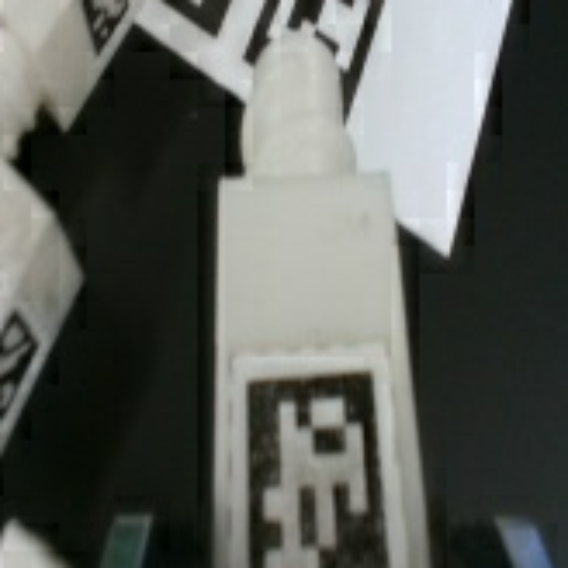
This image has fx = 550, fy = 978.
What depth would a depth sensor at the camera report for the surface at column 19, row 244? Round it.
About 0.18 m.
Verify: the surface at column 122, row 493 has smaller depth from the camera than the surface at column 365, row 140.
Yes.
distance the surface at column 19, row 244 and the surface at column 427, row 36
Round it.
Roughly 0.17 m.
0.5 m — is the surface at column 386, row 164 closer than that to the camera?
Yes.
What's the length of the vector from the surface at column 67, row 25 to the surface at column 386, row 164? Round it.
0.13 m or so.
Can you estimate how far the surface at column 122, row 493 is from the surface at column 365, row 140? Round it.
0.12 m or so.
